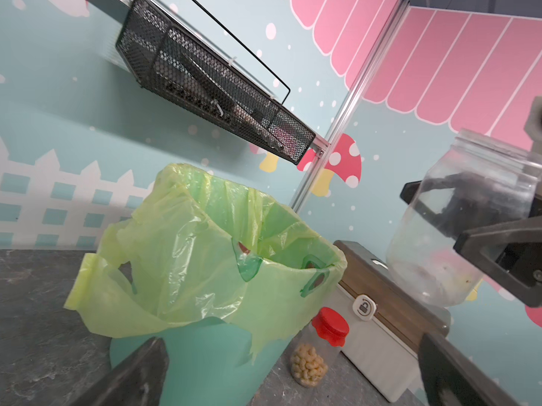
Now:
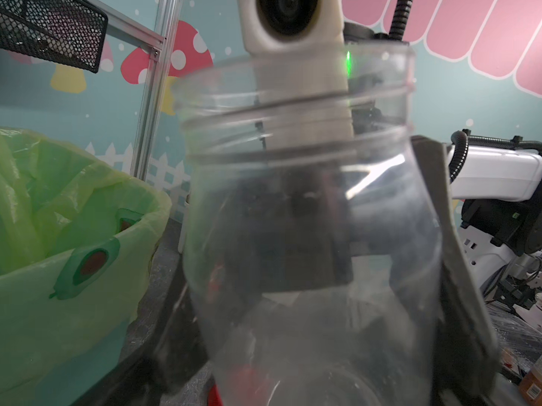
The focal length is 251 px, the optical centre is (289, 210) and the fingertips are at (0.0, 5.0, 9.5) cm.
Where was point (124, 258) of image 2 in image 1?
[325, 285]
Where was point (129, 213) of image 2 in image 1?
[315, 258]
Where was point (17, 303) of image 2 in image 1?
[293, 287]
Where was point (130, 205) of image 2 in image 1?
[317, 254]
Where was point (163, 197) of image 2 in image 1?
[340, 254]
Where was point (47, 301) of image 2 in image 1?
[298, 293]
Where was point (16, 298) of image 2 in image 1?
[295, 284]
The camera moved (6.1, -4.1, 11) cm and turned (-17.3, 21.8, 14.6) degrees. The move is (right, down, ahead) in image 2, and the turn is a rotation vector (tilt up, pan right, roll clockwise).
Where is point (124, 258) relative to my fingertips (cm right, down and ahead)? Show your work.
Same point in image 1: (325, 285)
Lens distortion: small
With the camera's turn undone = (325, 285) rotated by (17.3, -21.8, -14.6) degrees = (237, 208)
Shift in x = 237 - 124 = 113 px
Pixels from centre = 237 - 289 = -52 px
Depth = (focal length × move right - pixels from centre × move ahead) / shift = (251 × 6.1 - (-52) × 11) / 113 = (1531.1 - (-572)) / 113 = 2103.1 / 113 = 18.6 cm
Right of the camera ≈ -12.3 cm
Down from the camera ≈ 3.3 cm
Offset = (right, down, depth) - fingertips = (-12.3, 3.3, 18.6) - (0.0, 5.0, 9.5) = (-12.3, -1.7, 9.1) cm
Between the fingers? no
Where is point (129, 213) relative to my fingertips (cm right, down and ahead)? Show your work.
Same point in image 1: (315, 258)
Lens distortion: small
With the camera's turn undone = (315, 258) rotated by (17.3, -21.8, -14.6) degrees = (220, 186)
Shift in x = 220 - 129 = 91 px
Pixels from centre = 220 - 289 = -69 px
Depth = (focal length × move right - pixels from centre × move ahead) / shift = (251 × 6.1 - (-69) × 11) / 91 = (1531.1 - (-759)) / 91 = 2290.1 / 91 = 25.2 cm
Right of the camera ≈ -16.2 cm
Down from the camera ≈ 0.2 cm
Offset = (right, down, depth) - fingertips = (-16.2, 0.2, 25.2) - (0.0, 5.0, 9.5) = (-16.2, -4.8, 15.7) cm
Between the fingers? no
